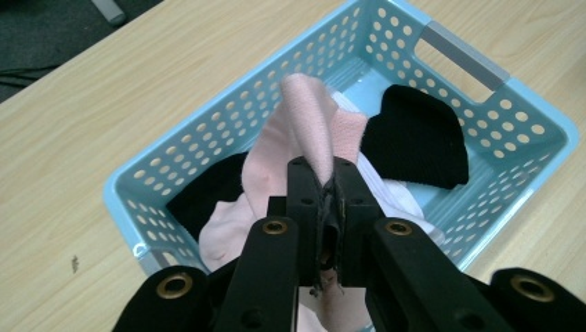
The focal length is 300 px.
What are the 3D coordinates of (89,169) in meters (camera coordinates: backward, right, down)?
(-0.312, -0.213, 0.004)

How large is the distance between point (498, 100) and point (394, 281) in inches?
9.89

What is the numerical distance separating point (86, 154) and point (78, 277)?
125 mm

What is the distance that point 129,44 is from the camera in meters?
0.367

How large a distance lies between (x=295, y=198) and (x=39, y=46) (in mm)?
1563

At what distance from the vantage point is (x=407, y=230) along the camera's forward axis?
73 mm

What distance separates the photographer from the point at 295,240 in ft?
0.224

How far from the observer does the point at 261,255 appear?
6.3 cm

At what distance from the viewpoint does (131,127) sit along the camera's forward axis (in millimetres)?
328

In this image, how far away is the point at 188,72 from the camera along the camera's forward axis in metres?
0.350

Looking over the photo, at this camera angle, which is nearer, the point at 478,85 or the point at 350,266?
the point at 350,266

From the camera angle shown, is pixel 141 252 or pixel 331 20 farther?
pixel 331 20

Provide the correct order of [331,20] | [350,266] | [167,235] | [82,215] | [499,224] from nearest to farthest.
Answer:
1. [350,266]
2. [499,224]
3. [167,235]
4. [331,20]
5. [82,215]

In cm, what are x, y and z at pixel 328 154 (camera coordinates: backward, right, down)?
(-11.7, 1.4, -0.4)

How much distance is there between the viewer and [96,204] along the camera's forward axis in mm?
299

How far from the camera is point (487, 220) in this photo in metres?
0.211

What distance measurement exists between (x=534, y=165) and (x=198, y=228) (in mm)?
283
